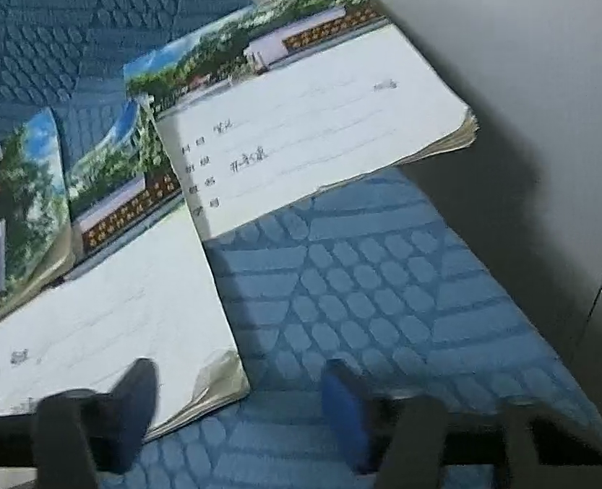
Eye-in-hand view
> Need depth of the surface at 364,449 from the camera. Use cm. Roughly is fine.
I'd estimate 9 centimeters.
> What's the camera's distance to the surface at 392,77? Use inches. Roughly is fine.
I'd estimate 10 inches.
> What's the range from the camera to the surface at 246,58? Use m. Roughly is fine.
It's about 0.30 meters away.
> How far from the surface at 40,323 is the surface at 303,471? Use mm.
Straight line: 150 millimeters.
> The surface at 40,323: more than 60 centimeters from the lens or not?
no
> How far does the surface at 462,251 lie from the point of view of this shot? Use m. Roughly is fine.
0.19 meters.
